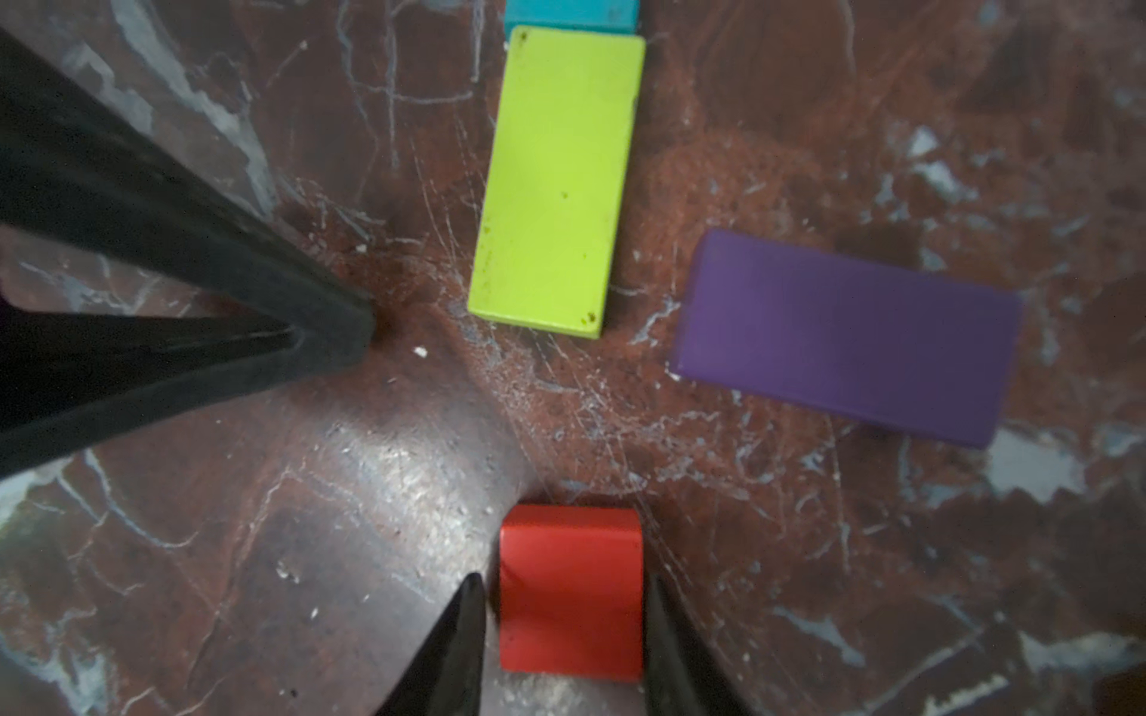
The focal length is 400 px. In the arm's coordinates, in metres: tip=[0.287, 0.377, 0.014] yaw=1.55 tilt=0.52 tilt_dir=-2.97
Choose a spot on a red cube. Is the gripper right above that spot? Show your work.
Red cube: pixel (570, 550)
Going straight down, the gripper lands at: (561, 589)
Gap right in the image: about 0.003 m
Gap up in the image: about 0.013 m
Image right, in the arm's axes = (cos(yaw), sin(yaw)) = (cos(1.55), sin(1.55)) = (0.021, 1.000)
Image up, in the arm's axes = (-sin(yaw), cos(yaw)) = (-1.000, 0.021)
Move = gap right * image right + gap up * image up = 0.003 * (0.021, 1.000) + 0.013 * (-1.000, 0.021) = (-0.013, 0.003) m
Goal = tip + move = (0.287, 0.377) + (-0.013, 0.003) = (0.274, 0.380) m
Distance to move = sqrt((-0.013)^2 + 0.003^2) = 0.013 m
Lined up (within 0.02 m)? 0.013 < 0.02, so yes
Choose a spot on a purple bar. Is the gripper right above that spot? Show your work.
Purple bar: pixel (877, 344)
Going straight down, the gripper lands at: (561, 589)
Gap right in the image: about 0.064 m
Gap up in the image: about 0.052 m
Image right, in the arm's axes = (cos(yaw), sin(yaw)) = (cos(1.55), sin(1.55)) = (0.021, 1.000)
Image up, in the arm's axes = (-sin(yaw), cos(yaw)) = (-1.000, 0.021)
Move = gap right * image right + gap up * image up = 0.064 * (0.021, 1.000) + 0.052 * (-1.000, 0.021) = (-0.051, 0.065) m
Goal = tip + move = (0.287, 0.377) + (-0.051, 0.065) = (0.236, 0.442) m
Distance to move = sqrt((-0.051)^2 + 0.065^2) = 0.083 m
Lined up (within 0.02 m)? 0.083 >= 0.02, so no
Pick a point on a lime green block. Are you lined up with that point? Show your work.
Lime green block: pixel (547, 234)
Going straight down, the gripper lands at: (561, 589)
Gap right in the image: about -0.003 m
Gap up in the image: about 0.075 m
Image right, in the arm's axes = (cos(yaw), sin(yaw)) = (cos(1.55), sin(1.55)) = (0.021, 1.000)
Image up, in the arm's axes = (-sin(yaw), cos(yaw)) = (-1.000, 0.021)
Move = gap right * image right + gap up * image up = -0.003 * (0.021, 1.000) + 0.075 * (-1.000, 0.021) = (-0.075, -0.001) m
Goal = tip + move = (0.287, 0.377) + (-0.075, -0.001) = (0.212, 0.376) m
Distance to move = sqrt((-0.075)^2 + (-0.001)^2) = 0.075 m
Lined up (within 0.02 m)? 0.075 >= 0.02, so no
